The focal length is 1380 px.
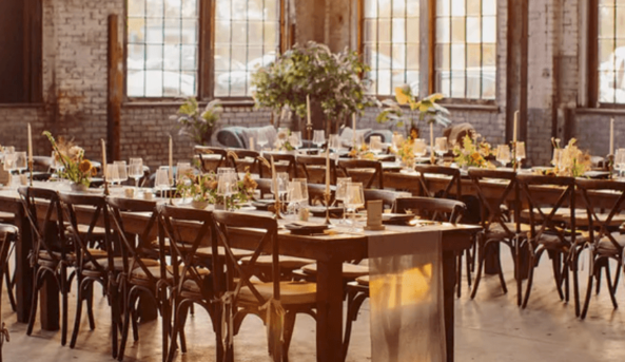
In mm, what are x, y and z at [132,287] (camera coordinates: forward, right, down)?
(7785, -1012, 597)

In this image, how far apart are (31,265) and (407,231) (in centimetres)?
284

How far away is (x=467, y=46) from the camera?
17377 mm

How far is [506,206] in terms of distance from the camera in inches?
436

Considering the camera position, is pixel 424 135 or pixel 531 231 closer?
pixel 531 231

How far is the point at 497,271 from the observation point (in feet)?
36.2

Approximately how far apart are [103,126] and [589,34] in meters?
6.03

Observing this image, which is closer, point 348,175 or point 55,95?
point 348,175

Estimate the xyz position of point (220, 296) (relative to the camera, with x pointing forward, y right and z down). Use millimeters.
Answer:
(7018, -464, 582)

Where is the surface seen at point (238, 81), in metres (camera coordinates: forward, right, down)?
(18.52, -0.99, -1.33)

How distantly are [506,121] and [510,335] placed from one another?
841 cm

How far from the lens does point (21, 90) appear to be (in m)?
16.9

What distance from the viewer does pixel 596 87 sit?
16088 mm

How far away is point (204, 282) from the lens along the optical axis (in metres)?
7.23

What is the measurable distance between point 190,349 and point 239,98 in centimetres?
1061

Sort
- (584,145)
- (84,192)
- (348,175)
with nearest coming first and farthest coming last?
(84,192) < (348,175) < (584,145)

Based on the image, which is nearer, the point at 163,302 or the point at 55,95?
the point at 163,302

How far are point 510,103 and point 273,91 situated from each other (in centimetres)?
288

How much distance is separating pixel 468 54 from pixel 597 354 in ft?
32.1

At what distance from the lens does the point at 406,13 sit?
59.3ft

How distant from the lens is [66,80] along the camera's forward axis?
55.1 ft

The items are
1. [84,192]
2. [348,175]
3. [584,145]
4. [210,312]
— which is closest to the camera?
[210,312]

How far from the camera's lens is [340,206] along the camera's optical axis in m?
8.02
